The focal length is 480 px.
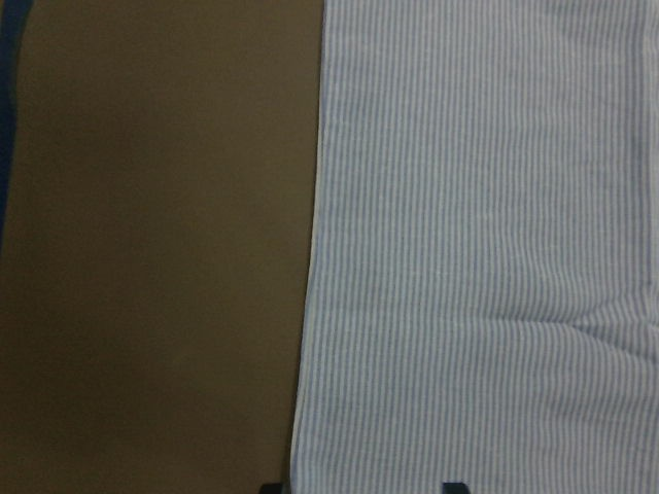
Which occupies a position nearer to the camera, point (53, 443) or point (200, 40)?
point (53, 443)

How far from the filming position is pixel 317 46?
0.186 m

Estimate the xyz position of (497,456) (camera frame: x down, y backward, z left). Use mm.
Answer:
(76, -176, -62)

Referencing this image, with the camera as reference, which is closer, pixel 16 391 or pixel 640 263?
pixel 16 391

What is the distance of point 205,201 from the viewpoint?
0.173 m

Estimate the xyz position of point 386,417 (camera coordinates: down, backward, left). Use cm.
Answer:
(6.0, -17.2, -2.0)

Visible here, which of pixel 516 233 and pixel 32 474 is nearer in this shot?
pixel 32 474

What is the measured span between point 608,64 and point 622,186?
53 mm

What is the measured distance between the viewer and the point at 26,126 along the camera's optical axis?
0.551 ft

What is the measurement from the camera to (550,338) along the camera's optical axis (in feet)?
0.599

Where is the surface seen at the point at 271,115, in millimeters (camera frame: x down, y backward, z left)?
(-51, -180, 22)

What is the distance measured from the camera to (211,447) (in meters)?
0.163

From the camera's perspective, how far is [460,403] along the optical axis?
0.581ft

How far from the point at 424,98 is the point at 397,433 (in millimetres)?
128

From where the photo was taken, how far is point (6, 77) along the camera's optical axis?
169mm

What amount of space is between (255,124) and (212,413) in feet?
0.345

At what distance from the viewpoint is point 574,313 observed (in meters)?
0.185

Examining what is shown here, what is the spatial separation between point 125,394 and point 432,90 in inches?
6.30

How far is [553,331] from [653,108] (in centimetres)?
10.5

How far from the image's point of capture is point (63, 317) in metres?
0.162

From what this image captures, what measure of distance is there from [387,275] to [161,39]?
122 millimetres
